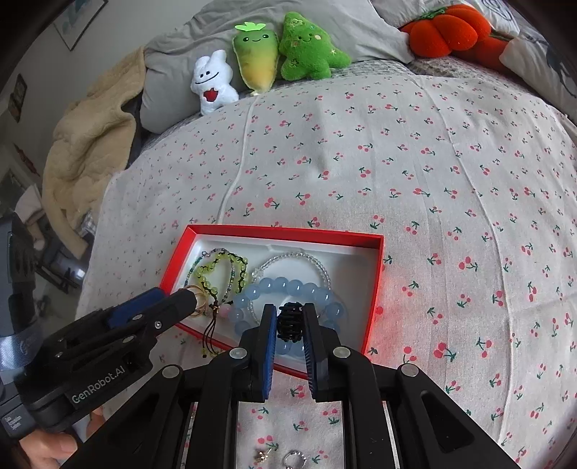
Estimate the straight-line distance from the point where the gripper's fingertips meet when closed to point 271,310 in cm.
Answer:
2.3

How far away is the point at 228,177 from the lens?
1.015ft

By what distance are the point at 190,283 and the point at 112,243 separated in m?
0.392

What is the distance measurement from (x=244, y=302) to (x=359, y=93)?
327 millimetres

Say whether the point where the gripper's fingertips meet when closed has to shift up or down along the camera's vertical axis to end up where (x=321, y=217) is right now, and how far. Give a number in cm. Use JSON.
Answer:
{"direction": "up", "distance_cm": 7.1}

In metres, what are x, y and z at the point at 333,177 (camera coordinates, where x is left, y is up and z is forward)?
(-0.048, 0.085, 0.234)

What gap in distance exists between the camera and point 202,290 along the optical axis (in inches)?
6.99

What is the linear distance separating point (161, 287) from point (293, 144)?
23.9cm

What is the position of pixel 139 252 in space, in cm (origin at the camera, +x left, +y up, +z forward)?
(25.1, 0.3, 31.1)

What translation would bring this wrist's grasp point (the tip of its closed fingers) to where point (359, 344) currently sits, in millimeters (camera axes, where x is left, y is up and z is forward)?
(-40, -16, -11)

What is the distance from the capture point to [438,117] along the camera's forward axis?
0.696ft

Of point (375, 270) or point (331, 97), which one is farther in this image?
point (331, 97)

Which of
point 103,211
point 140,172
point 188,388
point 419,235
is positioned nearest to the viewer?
point 188,388

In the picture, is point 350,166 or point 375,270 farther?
point 350,166

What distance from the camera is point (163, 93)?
1.604ft

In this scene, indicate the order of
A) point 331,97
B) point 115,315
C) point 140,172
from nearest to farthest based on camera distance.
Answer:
point 115,315 < point 331,97 < point 140,172

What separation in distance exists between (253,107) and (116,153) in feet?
2.069

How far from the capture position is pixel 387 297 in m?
0.163

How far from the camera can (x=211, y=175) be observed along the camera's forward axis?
12.96 inches

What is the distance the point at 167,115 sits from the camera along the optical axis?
562mm

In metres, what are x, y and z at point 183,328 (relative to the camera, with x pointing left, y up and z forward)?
(0.083, -0.058, 0.152)

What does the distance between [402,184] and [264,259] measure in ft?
0.527

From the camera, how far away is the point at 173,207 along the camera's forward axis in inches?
12.65

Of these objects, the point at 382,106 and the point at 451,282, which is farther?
the point at 382,106

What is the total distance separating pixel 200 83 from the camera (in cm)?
41.4

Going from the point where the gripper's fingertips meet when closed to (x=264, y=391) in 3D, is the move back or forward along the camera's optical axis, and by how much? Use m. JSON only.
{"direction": "back", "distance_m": 0.064}

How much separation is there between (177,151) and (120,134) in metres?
0.500
